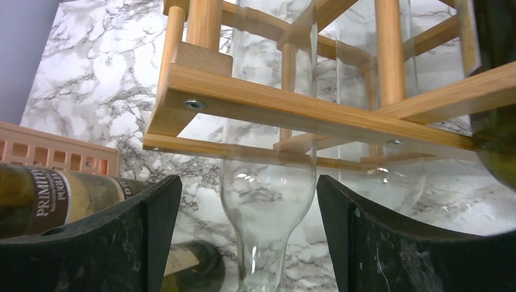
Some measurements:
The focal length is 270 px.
The Euclidean distance from the gripper fingertips to the wine bottle @ (196, 267) is 6.5 inches.
To grasp the rack @ (198, 87), the jaws have to slide left.
The rack @ (198, 87) appears at a camera distance of 3.3 inches.
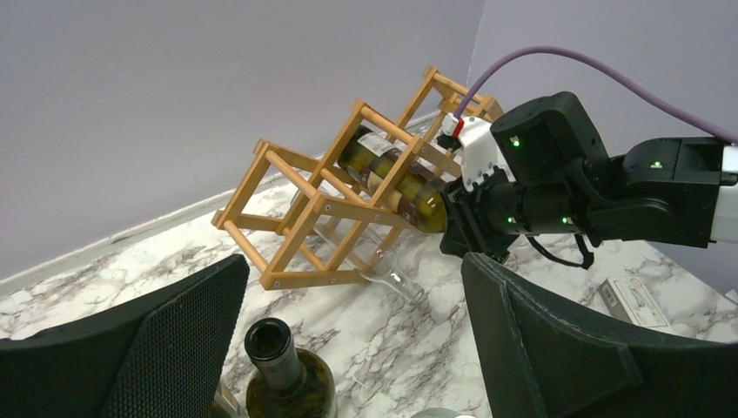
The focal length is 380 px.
The Euclidean distance from the gripper fingertips to the light wooden lattice wine rack @ (313, 204) is 10.1 inches.
To grasp the bottle @ (291, 391), the jaws have to slide left.
The bottle @ (291, 391) appears at a camera distance of 10.9 inches.
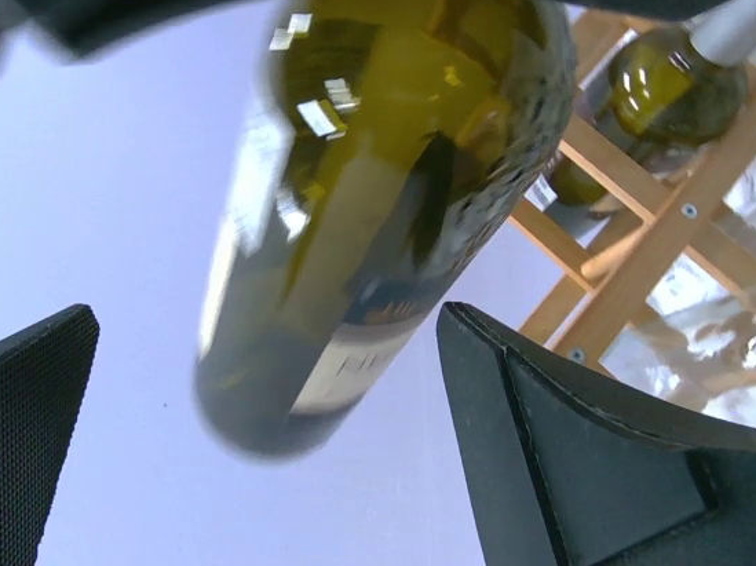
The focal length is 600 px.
The Euclidean distance from the gripper fingertips to the wine rack @ (616, 269) is 9.0 inches.
To grasp the bottle @ (664, 98), the jaws have to slide right.
The bottle @ (664, 98) appears at a camera distance of 12.6 inches.
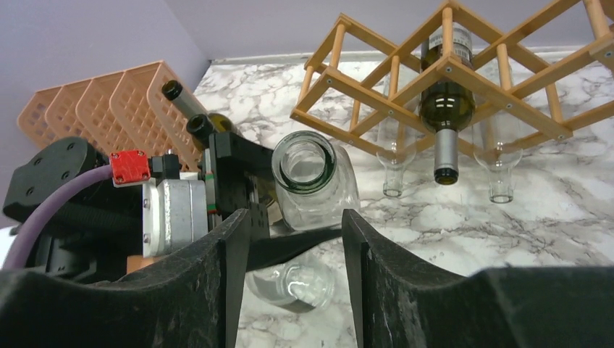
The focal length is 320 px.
The Euclidean distance from the gripper fingertips to the wine rack @ (504, 96) is 14.6 inches.
To grasp the wine bottle @ (446, 112), the jaws have to slide right.
The wine bottle @ (446, 112) appears at a camera distance of 16.4 inches.
